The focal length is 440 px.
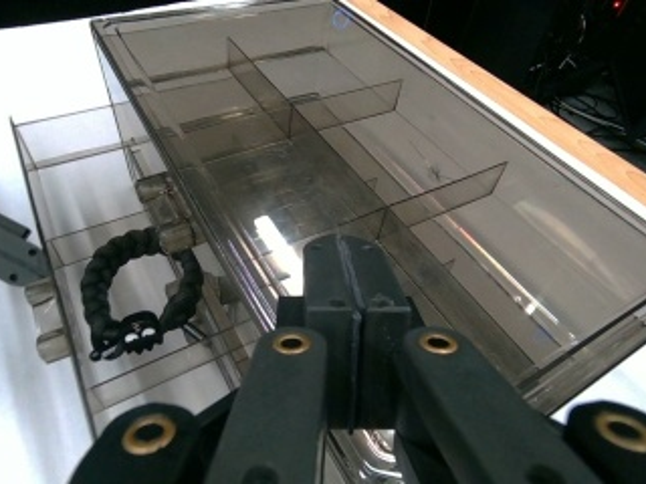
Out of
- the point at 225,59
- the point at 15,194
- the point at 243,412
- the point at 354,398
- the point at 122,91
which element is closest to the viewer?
the point at 243,412

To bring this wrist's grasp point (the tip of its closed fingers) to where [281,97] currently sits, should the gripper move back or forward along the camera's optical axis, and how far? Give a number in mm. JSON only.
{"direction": "forward", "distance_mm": 89}

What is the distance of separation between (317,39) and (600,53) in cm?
197.2

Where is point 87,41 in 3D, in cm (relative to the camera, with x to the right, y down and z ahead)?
(-21.6, -18.4, 38.9)

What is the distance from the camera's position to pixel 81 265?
232mm

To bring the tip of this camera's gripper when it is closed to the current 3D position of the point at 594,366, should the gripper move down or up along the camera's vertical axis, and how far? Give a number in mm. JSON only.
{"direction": "down", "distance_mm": 25}

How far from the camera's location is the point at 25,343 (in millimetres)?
201

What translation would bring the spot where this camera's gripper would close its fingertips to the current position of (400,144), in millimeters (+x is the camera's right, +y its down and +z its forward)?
(37, -58, 122)

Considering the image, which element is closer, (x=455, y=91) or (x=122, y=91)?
(x=122, y=91)

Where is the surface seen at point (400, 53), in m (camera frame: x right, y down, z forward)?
(0.039, -0.095, 0.223)

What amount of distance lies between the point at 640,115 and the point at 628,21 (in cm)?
51.7

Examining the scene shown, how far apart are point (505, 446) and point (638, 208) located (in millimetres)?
352

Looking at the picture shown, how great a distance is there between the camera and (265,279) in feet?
0.315

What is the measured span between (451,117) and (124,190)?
199mm

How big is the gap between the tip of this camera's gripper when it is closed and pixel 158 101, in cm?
10.2

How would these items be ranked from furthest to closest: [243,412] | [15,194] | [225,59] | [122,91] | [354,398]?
[15,194]
[225,59]
[122,91]
[354,398]
[243,412]

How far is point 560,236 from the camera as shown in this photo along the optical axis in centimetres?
17.7

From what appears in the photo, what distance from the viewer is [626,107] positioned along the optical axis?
1.525 meters

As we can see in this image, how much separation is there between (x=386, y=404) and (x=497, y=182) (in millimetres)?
144

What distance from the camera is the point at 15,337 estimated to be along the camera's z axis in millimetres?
202

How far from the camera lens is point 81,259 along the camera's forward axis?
0.772 ft

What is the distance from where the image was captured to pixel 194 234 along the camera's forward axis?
0.138 metres

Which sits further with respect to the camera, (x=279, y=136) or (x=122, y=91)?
(x=279, y=136)

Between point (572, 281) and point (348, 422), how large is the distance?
0.445ft

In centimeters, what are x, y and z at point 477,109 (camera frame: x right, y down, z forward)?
(6.7, -5.8, 19.5)

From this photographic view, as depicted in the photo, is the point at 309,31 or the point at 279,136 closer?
the point at 279,136

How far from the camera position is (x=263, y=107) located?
22.7 centimetres
